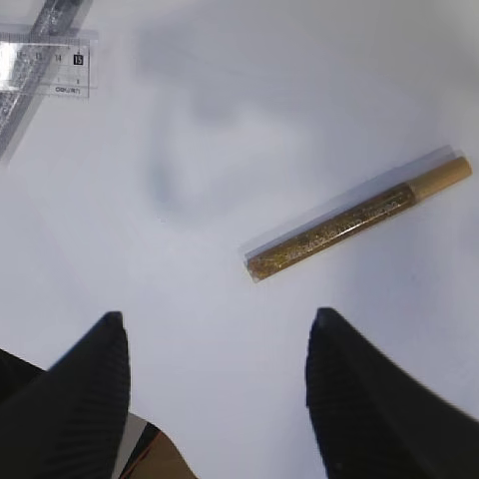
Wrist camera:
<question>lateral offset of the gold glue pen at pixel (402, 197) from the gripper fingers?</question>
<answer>Right: 10.3 centimeters</answer>
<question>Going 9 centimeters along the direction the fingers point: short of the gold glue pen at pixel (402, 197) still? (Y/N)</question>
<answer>Y</answer>
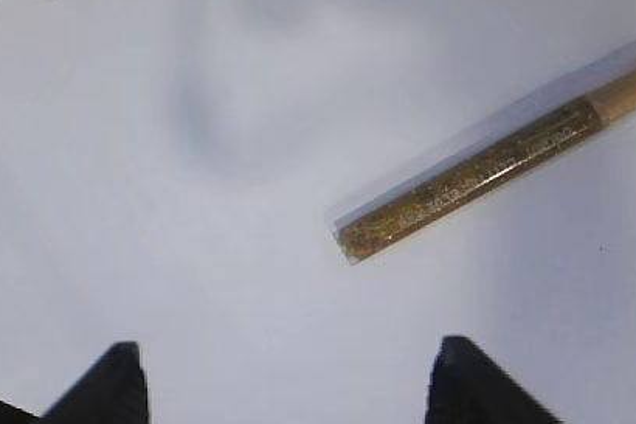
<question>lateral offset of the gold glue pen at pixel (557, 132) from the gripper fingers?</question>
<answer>Right: 9.6 centimeters</answer>
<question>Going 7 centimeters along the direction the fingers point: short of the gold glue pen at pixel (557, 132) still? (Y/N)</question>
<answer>Y</answer>
